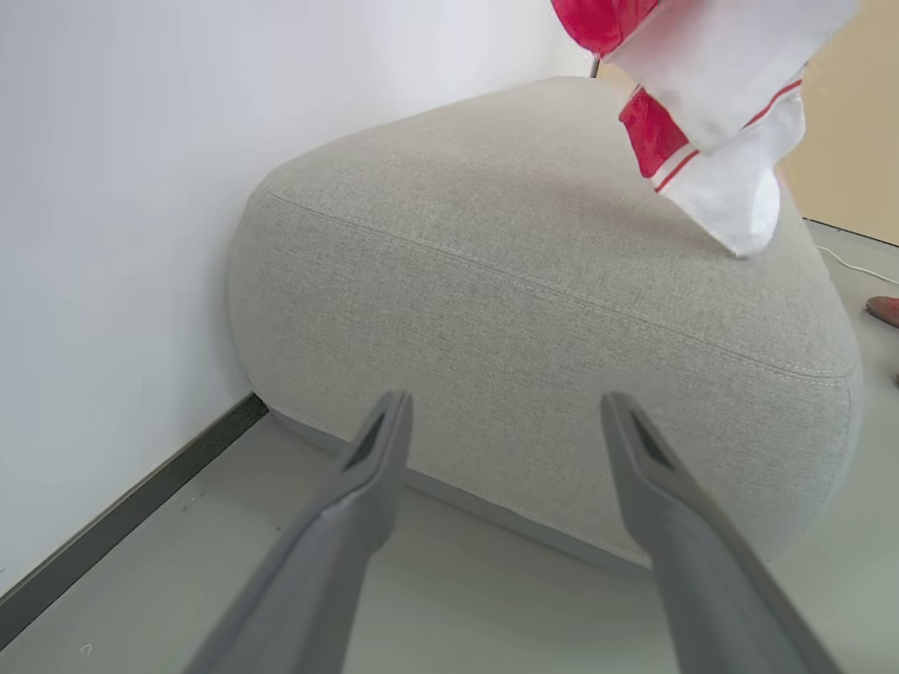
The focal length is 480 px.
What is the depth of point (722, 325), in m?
0.327
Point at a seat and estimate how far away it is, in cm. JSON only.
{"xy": [536, 294], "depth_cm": 34.0}
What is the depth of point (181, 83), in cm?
35.9
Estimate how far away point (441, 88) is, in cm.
72.1
